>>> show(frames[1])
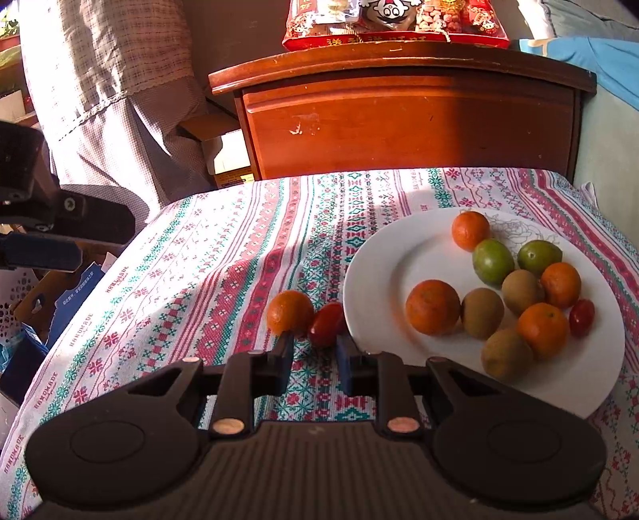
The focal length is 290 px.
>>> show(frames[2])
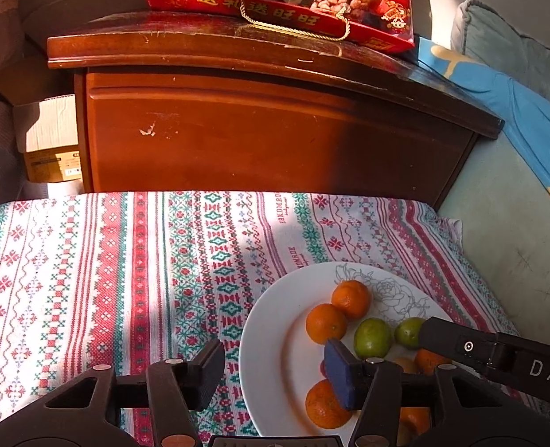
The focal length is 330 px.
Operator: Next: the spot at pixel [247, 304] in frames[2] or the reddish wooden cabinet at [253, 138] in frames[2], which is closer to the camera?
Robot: spot at pixel [247, 304] in frames[2]
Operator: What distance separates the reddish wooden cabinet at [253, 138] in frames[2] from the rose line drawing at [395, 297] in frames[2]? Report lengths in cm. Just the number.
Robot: 20.1
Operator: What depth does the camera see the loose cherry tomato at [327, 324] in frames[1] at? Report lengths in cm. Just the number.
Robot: 16.5
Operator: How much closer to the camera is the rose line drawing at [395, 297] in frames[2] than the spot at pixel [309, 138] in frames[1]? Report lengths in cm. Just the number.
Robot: 6.0
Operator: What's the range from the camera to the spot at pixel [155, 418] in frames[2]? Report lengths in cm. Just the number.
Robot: 6.4
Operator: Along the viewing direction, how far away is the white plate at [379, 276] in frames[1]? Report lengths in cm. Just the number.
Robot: 19.7
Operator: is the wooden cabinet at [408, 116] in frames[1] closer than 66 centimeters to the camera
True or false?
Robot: True.
